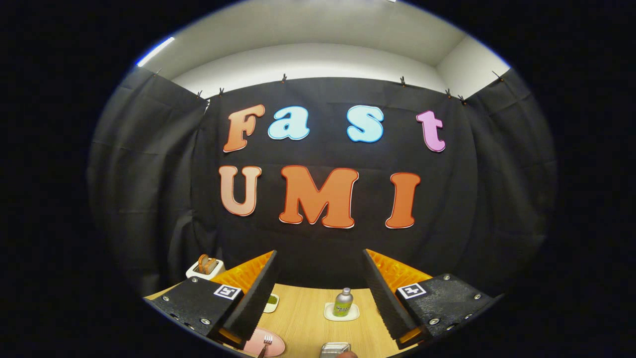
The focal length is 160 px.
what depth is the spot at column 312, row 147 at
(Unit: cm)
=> Its depth is about 75.3 centimetres.
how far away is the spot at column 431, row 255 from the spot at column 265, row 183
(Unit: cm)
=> The distance is about 99.3 centimetres.
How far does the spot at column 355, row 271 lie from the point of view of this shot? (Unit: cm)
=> That's 70.8 centimetres.
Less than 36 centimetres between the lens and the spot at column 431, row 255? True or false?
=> false
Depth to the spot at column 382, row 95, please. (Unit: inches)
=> The camera is 28.8 inches from the spot at column 382, row 95.
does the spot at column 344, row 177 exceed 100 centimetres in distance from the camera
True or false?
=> false
